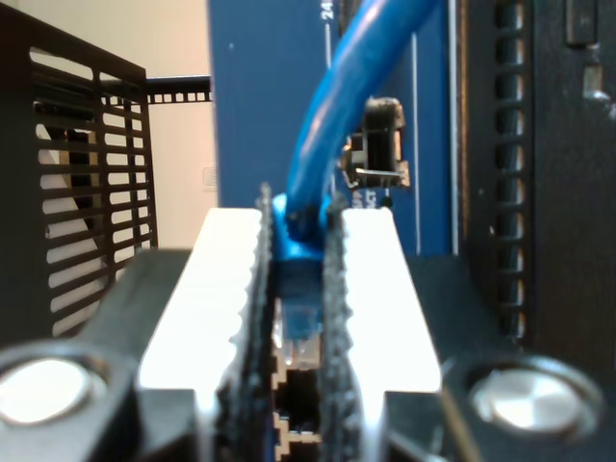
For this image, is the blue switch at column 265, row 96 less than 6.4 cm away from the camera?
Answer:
Nope
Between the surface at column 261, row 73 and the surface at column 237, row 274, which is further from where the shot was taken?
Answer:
surface at column 261, row 73
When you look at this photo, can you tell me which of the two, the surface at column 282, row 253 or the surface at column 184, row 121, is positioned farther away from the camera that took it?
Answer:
surface at column 184, row 121
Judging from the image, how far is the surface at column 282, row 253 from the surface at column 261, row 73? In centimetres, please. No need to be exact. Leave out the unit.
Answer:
3
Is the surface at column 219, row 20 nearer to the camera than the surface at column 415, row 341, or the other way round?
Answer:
surface at column 415, row 341
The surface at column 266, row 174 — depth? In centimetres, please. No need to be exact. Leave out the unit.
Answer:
11
